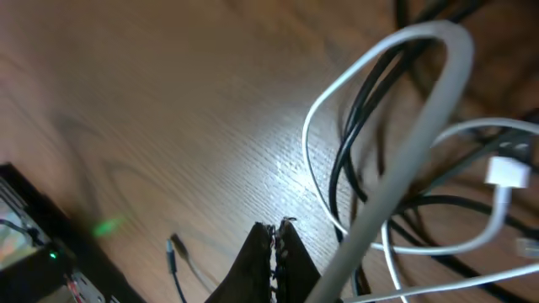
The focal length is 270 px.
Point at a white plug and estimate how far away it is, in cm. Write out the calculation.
Pixel: (508, 172)
Opposite edges: (505, 187), (511, 158)
Size in the image = sqrt((511 - 505)^2 + (187 - 158)^2) = 30 px
Actual size: about 1.5 cm
Depth = focal length * actual size / size in the image = 270 * 1.5 / 30 = 13.5 cm
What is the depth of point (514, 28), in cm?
12.5
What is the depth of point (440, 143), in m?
0.15
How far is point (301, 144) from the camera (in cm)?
19.2
